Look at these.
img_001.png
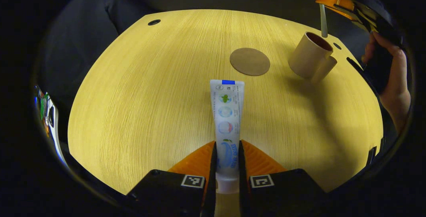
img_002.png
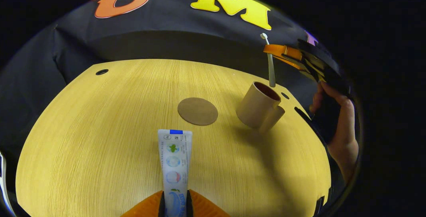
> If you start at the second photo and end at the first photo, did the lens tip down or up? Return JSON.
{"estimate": "down"}
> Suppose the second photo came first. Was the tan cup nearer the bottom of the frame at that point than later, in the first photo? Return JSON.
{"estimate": "yes"}
